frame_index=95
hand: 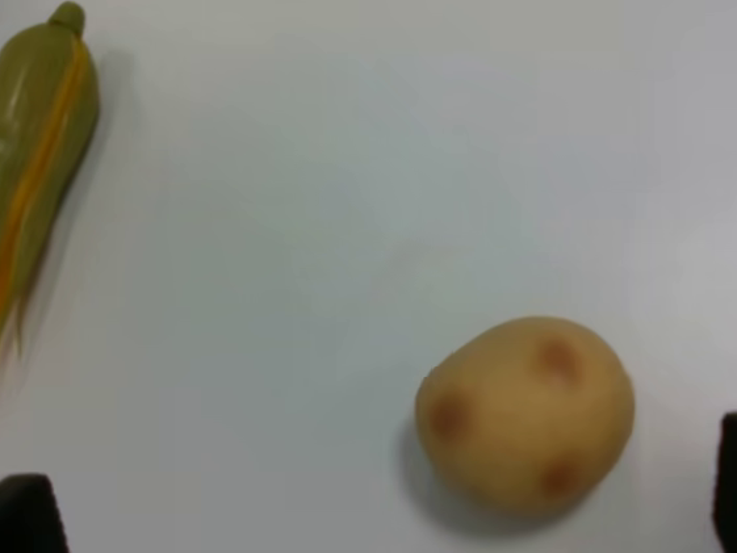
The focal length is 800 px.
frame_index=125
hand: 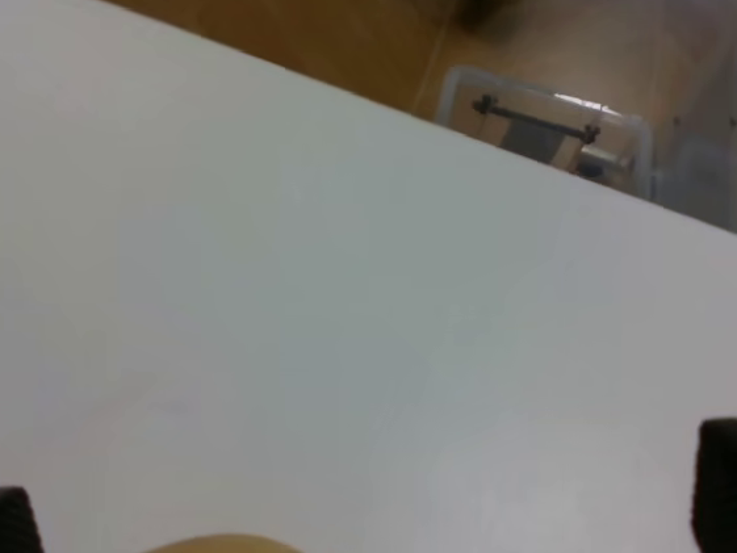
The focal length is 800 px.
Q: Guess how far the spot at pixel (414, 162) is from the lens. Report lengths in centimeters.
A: 33.9 centimeters
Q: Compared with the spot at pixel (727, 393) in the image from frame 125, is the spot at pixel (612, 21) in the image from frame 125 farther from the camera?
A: Yes
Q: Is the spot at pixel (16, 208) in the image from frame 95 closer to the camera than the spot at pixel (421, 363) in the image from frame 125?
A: No
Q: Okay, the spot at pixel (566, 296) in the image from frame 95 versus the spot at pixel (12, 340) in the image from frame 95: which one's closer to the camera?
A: The spot at pixel (566, 296) in the image from frame 95
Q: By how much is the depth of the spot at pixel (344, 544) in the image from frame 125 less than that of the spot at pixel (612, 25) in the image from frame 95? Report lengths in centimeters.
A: 8.8 centimeters
